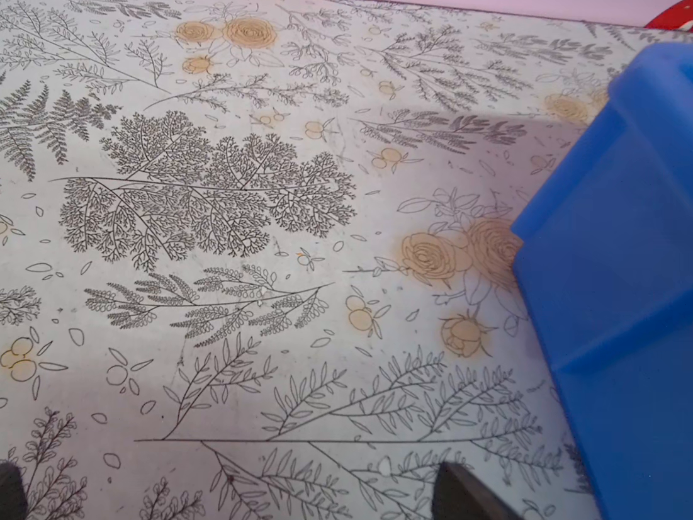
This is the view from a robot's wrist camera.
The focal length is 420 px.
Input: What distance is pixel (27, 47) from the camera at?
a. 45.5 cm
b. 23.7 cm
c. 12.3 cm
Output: b
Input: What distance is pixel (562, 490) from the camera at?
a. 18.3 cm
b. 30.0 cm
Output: a
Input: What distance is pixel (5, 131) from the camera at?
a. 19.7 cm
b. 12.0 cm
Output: a
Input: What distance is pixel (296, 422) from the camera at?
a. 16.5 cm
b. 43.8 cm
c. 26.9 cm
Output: a
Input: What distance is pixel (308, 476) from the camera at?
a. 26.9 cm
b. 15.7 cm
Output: b
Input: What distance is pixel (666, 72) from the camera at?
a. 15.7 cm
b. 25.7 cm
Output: a
